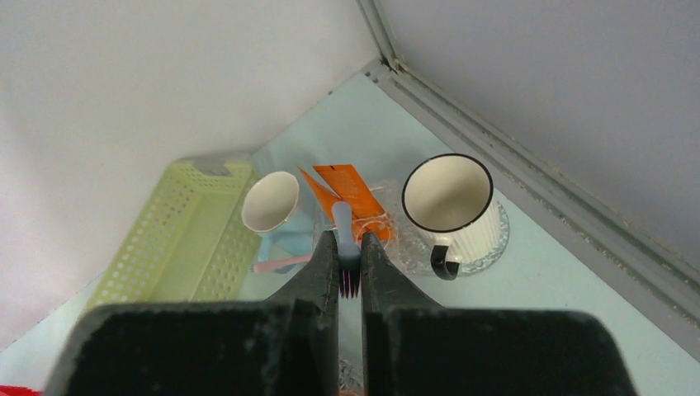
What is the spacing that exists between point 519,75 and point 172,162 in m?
0.561

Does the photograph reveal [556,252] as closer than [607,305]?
No

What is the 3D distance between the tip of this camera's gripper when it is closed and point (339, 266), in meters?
0.044

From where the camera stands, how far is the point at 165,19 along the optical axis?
49.4cm

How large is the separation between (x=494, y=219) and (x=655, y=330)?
0.160m

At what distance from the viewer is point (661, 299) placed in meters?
0.328

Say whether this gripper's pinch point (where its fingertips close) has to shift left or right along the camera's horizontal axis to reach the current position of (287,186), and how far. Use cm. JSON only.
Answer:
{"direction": "left", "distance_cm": 8.0}

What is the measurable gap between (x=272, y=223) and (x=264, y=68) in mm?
305

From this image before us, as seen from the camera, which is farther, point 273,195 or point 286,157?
point 286,157

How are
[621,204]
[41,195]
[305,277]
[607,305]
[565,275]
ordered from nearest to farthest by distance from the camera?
1. [305,277]
2. [607,305]
3. [565,275]
4. [621,204]
5. [41,195]

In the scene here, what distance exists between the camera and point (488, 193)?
0.341m

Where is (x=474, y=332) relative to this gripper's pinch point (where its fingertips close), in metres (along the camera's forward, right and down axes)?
(-0.116, 0.012, -0.005)

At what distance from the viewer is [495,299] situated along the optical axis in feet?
1.208

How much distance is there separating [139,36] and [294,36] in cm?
22.9

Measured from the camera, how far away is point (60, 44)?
0.460 m

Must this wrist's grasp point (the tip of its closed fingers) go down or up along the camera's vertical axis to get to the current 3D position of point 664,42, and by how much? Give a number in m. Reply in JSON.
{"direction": "up", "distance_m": 0.124}

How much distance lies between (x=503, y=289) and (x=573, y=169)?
17.8 cm

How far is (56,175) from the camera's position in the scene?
0.555 meters

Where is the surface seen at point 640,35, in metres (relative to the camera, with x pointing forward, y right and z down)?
(0.250, 0.204, -0.116)

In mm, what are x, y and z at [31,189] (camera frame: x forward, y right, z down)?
(551, -504, -16)

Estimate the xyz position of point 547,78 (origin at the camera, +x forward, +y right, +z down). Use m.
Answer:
(0.360, 0.200, -0.124)

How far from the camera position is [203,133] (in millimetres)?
623

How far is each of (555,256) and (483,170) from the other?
12.5 cm

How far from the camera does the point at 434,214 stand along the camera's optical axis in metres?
0.393

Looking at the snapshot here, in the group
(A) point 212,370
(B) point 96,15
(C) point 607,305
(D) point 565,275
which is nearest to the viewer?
(A) point 212,370

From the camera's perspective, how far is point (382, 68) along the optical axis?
670 mm
